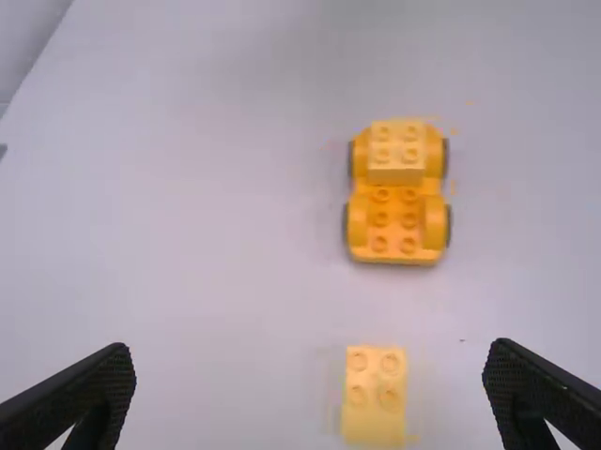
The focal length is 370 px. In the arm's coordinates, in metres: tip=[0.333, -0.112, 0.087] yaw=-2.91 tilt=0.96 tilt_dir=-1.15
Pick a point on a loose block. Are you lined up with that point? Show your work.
Loose block: pixel (374, 395)
Spot straight below the gripper: (364, 388)
Gap right in the picture ≈ 0.004 m
Gap up in the picture ≈ -0.004 m
Picture right, in the arm's axes = (cos(yaw), sin(yaw)) = (cos(-2.91), sin(-2.91)) = (-0.973, -0.230)
Picture up, in the arm's axes = (-sin(yaw), cos(yaw)) = (0.230, -0.973)
Move = gap right × picture right + gap up × picture up = 0.004 × (-0.973, -0.230) + (-0.004) × (0.230, -0.973) = (-0.005, 0.003) m
Target = tip + move = (0.333, -0.112) + (-0.005, 0.003) = (0.328, -0.109) m
Length of the move = √((-0.005)² + 0.003²) = 0.006 m
Lined up (within 0.02 m)? 0.006 < 0.02, so yes
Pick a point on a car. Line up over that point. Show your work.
Car: pixel (397, 201)
Spot straight below the gripper: (364, 388)
Gap right in the picture ≈ 0.029 m
Gap up in the picture ≈ 0.104 m
Picture right, in the arm's axes = (cos(yaw), sin(yaw)) = (cos(-2.91), sin(-2.91)) = (-0.973, -0.230)
Picture up, in the arm's axes = (-sin(yaw), cos(yaw)) = (0.230, -0.973)
Move = gap right × picture right + gap up × picture up = 0.029 × (-0.973, -0.230) + 0.104 × (0.230, -0.973) = (-0.004, -0.108) m
Target = tip + move = (0.333, -0.112) + (-0.004, -0.108) = (0.329, -0.220) m
Length of the move = √((-0.004)² + (-0.108)²) = 0.108 m
Already lined up (within 0.02 m)? 0.108 ≥ 0.02, so no
